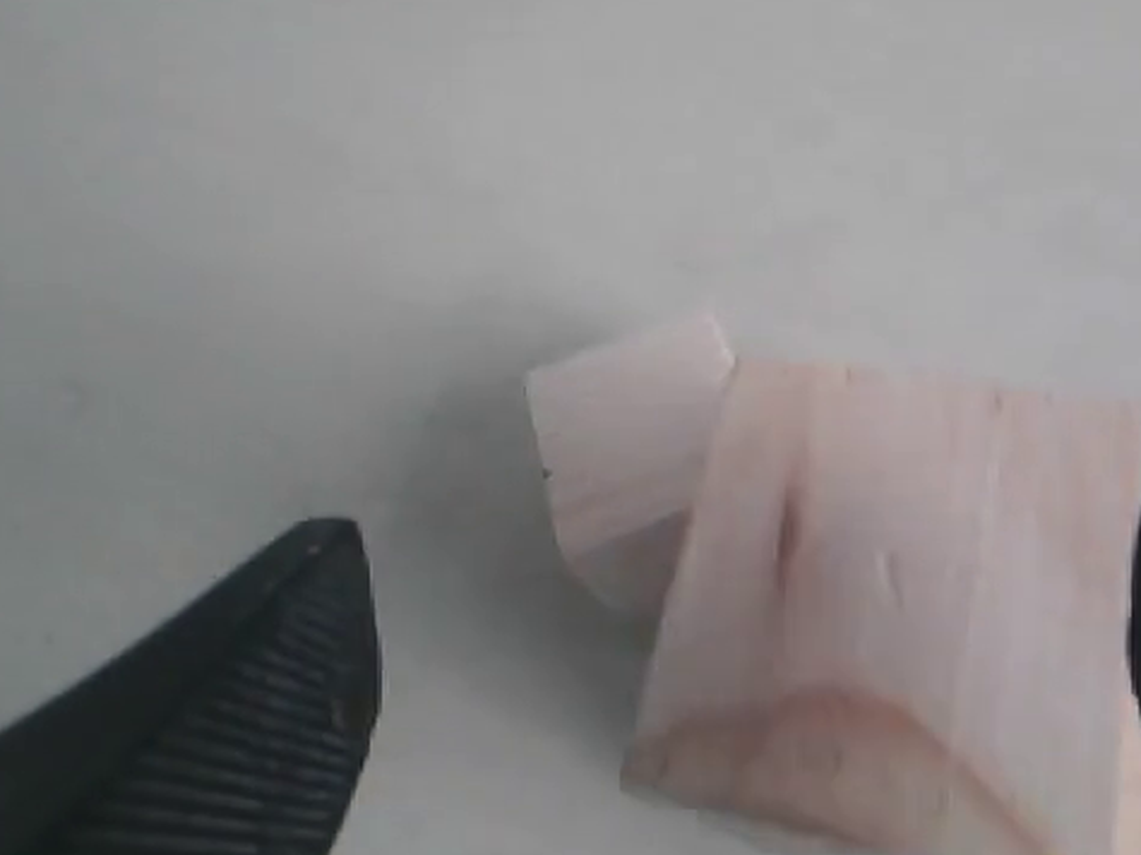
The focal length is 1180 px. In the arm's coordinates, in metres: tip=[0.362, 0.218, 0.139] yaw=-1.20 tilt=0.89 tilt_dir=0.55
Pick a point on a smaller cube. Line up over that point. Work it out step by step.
Smaller cube: pixel (620, 443)
Going straight down, the gripper lands at: (794, 660)
Error right in the picture ≈ -0.052 m
Error up in the picture ≈ 0.066 m
Picture right, in the arm's axes = (cos(yaw), sin(yaw)) = (cos(-1.20), sin(-1.20)) = (0.362, -0.932)
Picture up, in the arm's axes = (-sin(yaw), cos(yaw)) = (0.932, 0.362)
Move = error right * picture right + error up * picture up = -0.052 * (0.362, -0.932) + 0.066 * (0.932, 0.362) = (0.043, 0.072) m
New position = tip + move = (0.362, 0.218) + (0.043, 0.072) = (0.405, 0.290) m
Distance to move = sqrt(0.043^2 + 0.072^2) = 0.084 m
Already lined up (within 0.02 m)? 0.084 >= 0.02, so no
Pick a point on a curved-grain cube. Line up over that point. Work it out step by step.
Curved-grain cube: pixel (894, 601)
Going straight down, the gripper lands at: (794, 660)
Error right in the picture ≈ 0.013 m
Error up in the picture ≈ 0.007 m
Picture right, in the arm's axes = (cos(yaw), sin(yaw)) = (cos(-1.20), sin(-1.20)) = (0.362, -0.932)
Picture up, in the arm's axes = (-sin(yaw), cos(yaw)) = (0.932, 0.362)
Move = error right * picture right + error up * picture up = 0.013 * (0.362, -0.932) + 0.007 * (0.932, 0.362) = (0.011, -0.010) m
New position = tip + move = (0.362, 0.218) + (0.011, -0.010) = (0.373, 0.208) m
Distance to move = sqrt(0.011^2 + (-0.010)^2) = 0.015 m
Already lined up (within 0.02 m)? 0.015 < 0.02, so yes
